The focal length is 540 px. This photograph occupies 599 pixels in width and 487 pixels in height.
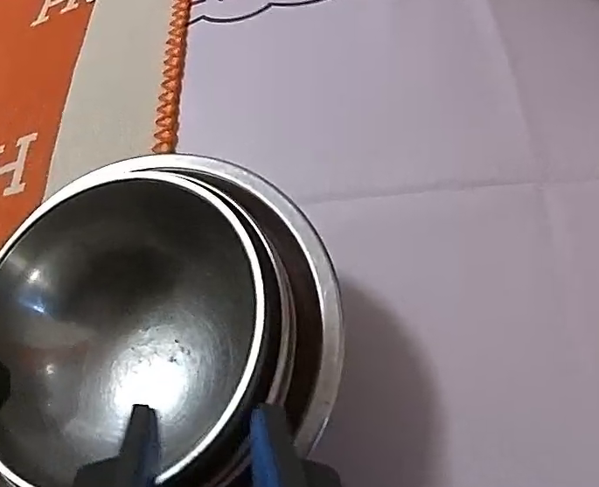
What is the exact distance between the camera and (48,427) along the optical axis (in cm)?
14.7

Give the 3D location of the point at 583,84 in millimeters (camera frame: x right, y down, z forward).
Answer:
(150, -83, 242)

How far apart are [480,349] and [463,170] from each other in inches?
3.18

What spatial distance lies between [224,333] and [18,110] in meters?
0.268

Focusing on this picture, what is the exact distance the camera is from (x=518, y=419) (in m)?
0.186

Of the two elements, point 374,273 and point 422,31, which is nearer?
point 374,273

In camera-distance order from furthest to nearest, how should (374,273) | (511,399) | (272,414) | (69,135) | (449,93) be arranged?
(69,135) → (449,93) → (374,273) → (511,399) → (272,414)

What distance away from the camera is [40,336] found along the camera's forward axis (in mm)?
162

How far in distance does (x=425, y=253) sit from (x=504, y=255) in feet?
0.112

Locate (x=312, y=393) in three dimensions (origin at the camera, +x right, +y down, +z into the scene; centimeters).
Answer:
(0.4, 4.1, 14.3)

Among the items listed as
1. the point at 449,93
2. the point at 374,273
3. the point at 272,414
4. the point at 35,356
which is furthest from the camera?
the point at 449,93

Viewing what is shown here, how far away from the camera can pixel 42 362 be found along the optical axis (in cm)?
15.8

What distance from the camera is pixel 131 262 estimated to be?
169mm

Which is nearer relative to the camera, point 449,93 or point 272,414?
point 272,414

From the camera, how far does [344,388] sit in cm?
20.4

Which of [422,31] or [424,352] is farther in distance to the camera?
[422,31]

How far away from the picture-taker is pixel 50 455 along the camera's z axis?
14.0cm

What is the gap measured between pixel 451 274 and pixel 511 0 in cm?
17.7

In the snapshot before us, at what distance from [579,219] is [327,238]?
114 millimetres

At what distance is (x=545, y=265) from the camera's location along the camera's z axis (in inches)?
8.22

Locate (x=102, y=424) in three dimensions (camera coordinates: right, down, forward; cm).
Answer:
(-5.8, 5.5, 14.8)

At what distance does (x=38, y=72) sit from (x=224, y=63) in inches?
5.84

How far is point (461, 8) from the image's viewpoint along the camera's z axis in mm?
279
